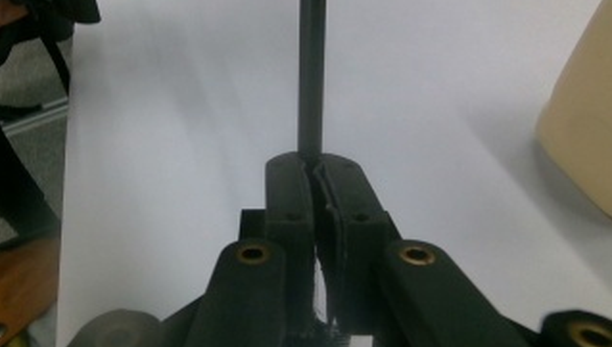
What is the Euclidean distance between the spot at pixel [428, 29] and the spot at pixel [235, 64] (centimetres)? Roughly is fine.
16cm
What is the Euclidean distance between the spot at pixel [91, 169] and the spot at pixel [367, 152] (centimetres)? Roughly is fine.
20cm
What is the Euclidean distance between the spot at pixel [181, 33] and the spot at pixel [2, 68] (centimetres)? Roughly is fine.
144cm
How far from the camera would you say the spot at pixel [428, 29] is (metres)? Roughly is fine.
0.34m
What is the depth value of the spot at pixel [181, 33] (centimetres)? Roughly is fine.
37cm
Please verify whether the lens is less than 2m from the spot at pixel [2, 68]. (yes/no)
yes
